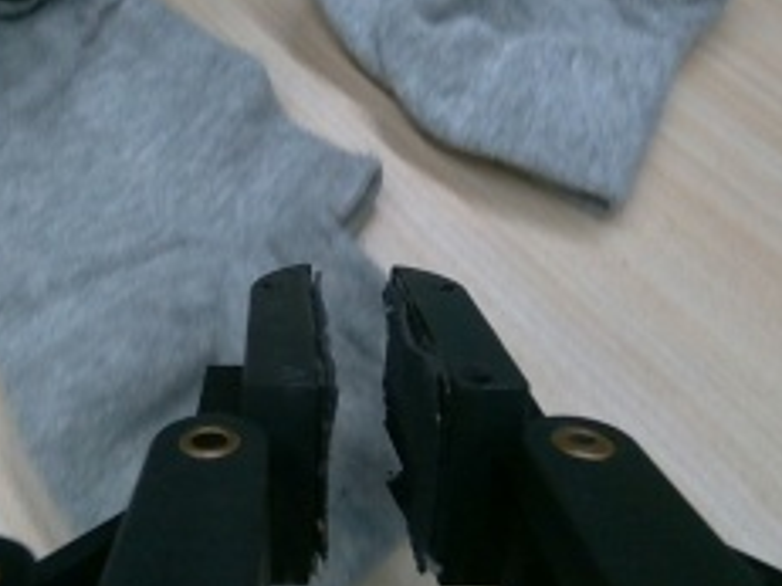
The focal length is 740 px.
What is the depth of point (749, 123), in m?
0.161
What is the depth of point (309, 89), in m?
0.166
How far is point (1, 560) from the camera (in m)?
0.056
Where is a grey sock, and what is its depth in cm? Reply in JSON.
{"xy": [523, 15], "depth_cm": 16.2}
